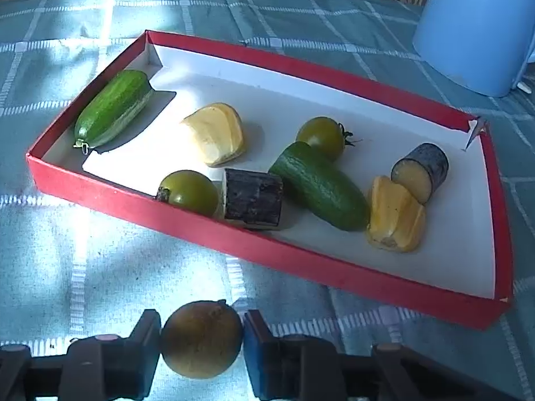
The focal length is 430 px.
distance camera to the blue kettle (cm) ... 37.7
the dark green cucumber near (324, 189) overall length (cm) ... 7.0
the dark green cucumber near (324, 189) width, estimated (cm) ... 3.2
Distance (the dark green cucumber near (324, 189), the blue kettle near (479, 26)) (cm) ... 33.5
